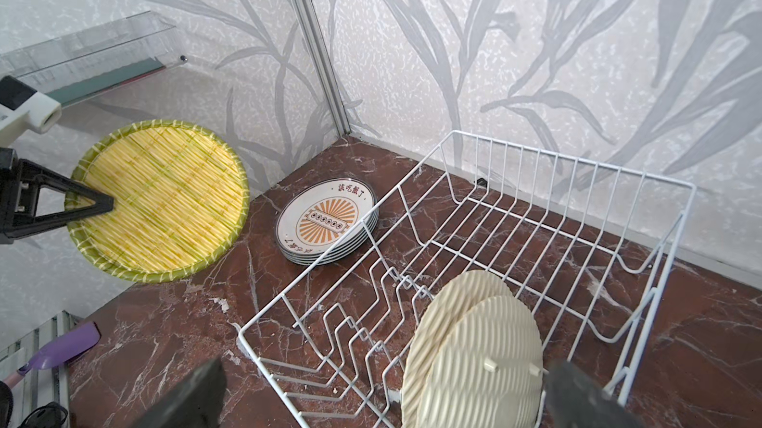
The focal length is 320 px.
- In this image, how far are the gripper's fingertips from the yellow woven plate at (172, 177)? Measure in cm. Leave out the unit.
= 38.7
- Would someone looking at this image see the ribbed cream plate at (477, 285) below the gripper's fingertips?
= no
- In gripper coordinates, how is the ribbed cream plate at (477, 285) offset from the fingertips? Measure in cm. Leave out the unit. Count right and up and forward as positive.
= +8.7, -12.5, +17.3
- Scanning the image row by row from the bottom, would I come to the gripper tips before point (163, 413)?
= no
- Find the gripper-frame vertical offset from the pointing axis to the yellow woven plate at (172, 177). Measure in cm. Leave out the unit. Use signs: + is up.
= -7.3
